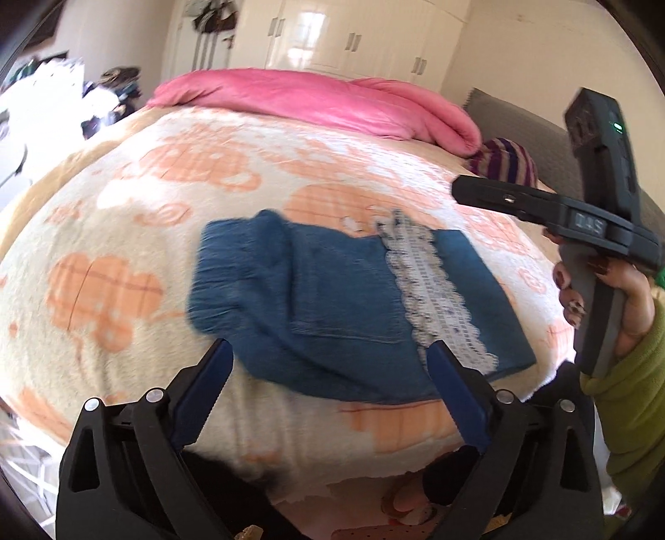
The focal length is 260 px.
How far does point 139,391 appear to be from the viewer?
126 millimetres

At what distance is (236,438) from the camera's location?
135 millimetres

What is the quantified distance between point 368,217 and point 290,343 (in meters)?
0.259

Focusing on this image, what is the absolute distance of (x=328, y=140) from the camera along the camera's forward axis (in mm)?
632

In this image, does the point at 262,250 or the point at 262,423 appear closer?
the point at 262,423

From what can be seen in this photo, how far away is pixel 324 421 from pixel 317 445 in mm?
20

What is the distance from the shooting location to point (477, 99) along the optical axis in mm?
1660

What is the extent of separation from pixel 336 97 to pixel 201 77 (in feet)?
1.769

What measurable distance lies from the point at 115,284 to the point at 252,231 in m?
0.139

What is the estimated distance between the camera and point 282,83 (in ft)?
2.526

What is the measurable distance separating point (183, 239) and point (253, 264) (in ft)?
0.386

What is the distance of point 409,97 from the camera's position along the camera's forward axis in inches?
42.80

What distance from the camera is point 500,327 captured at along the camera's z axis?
0.249 meters

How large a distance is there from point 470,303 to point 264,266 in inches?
9.11

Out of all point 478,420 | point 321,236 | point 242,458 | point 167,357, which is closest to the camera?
point 478,420

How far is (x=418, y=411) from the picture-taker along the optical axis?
0.184 metres

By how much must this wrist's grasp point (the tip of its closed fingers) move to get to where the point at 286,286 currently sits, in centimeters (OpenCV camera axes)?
(-3.0, -2.6, 4.3)

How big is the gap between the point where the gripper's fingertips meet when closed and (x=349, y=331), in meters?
0.060

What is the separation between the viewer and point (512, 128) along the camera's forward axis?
4.449 feet

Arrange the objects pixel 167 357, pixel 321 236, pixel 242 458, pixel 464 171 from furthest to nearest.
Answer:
1. pixel 464 171
2. pixel 321 236
3. pixel 167 357
4. pixel 242 458

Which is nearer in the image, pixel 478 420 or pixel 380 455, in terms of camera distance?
pixel 478 420

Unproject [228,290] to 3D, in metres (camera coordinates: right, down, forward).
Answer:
(-0.065, 0.011, 0.153)

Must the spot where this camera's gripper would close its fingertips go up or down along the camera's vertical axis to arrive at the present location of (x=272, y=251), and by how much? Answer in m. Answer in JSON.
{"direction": "up", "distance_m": 0.052}

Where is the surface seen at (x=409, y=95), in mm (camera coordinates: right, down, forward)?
(423, -966, 1082)

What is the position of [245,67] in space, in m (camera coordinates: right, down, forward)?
(-0.890, -2.167, 1.897)

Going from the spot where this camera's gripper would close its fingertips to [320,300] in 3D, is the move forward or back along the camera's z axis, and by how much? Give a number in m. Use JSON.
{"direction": "forward", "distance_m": 0.061}

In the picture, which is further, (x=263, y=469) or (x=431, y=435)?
(x=431, y=435)
